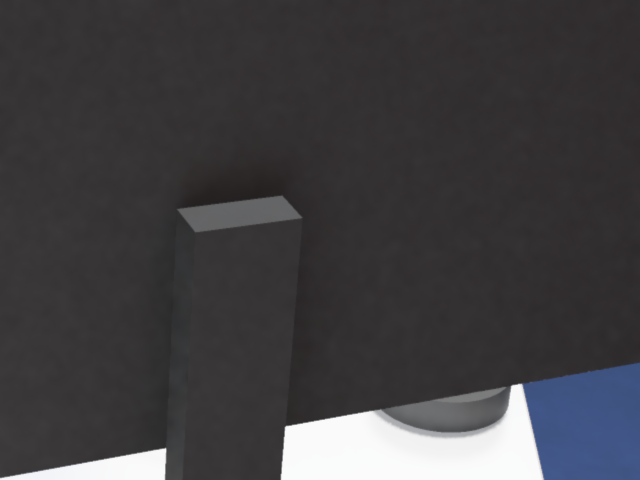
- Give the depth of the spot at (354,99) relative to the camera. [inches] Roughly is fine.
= 36
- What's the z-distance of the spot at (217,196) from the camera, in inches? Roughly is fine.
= 36
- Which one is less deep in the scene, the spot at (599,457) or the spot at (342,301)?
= spot at (342,301)
